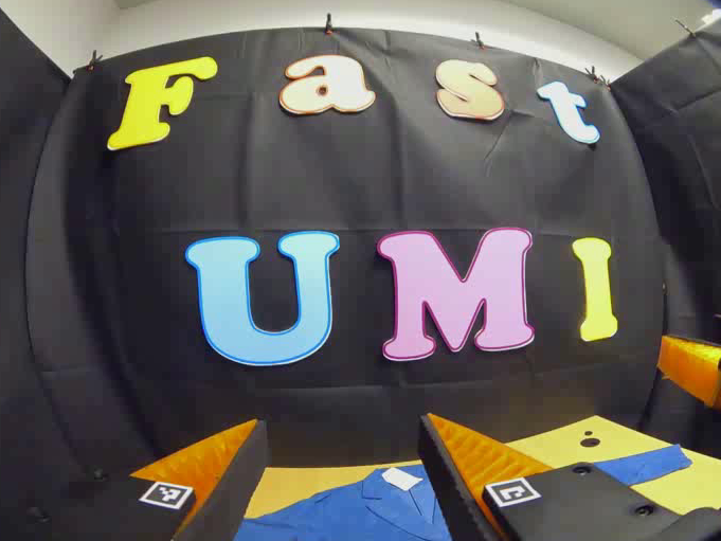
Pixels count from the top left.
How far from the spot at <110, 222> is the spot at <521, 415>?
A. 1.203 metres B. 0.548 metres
A.
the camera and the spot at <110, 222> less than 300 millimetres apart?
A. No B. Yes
A.
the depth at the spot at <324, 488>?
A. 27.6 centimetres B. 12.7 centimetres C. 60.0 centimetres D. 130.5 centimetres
C.
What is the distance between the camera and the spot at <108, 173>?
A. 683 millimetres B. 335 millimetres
A.
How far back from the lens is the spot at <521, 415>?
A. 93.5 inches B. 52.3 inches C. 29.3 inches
C.
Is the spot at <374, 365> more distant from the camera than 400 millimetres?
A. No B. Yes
B.
